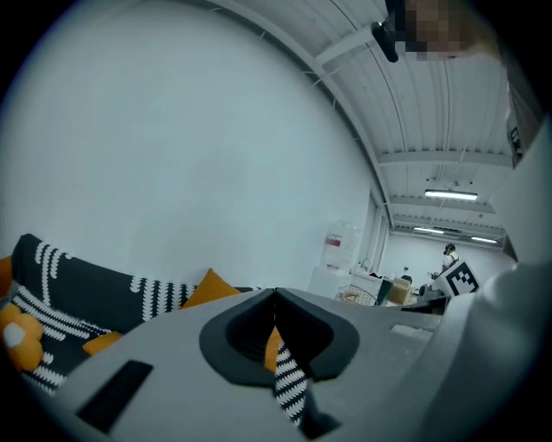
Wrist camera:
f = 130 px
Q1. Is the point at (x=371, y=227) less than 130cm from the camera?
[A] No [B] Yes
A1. A

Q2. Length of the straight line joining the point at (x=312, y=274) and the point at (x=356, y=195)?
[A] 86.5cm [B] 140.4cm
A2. B

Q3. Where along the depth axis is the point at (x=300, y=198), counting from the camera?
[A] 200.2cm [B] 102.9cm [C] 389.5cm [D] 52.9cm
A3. B

